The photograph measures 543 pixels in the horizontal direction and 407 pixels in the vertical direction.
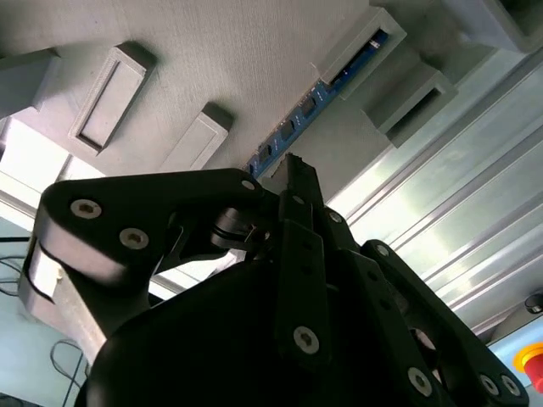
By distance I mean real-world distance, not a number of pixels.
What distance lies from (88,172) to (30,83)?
5.9 centimetres

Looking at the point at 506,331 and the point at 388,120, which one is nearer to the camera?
the point at 388,120

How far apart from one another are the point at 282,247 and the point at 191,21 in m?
0.12

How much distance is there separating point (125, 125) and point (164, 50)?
0.152ft

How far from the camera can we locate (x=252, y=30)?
0.505 ft

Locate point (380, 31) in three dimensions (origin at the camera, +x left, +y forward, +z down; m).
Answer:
(-0.044, 0.133, -0.067)

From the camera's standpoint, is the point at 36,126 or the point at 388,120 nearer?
the point at 388,120

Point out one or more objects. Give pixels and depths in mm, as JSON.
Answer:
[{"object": "grey plastic fixture plate", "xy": [255, 51], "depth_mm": 159}]

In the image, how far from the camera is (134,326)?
0.06 metres

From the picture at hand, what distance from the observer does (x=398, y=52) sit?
0.16 m

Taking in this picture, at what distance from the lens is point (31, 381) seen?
1.67m

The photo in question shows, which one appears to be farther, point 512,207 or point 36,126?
point 512,207

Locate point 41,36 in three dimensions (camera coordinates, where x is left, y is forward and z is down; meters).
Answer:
(0.109, 0.158, -0.078)

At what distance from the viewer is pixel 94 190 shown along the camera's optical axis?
0.271 ft

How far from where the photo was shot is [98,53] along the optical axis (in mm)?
161

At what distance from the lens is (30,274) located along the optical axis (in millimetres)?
79

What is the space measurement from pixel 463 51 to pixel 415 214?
9.6 cm

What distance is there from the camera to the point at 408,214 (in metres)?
0.21
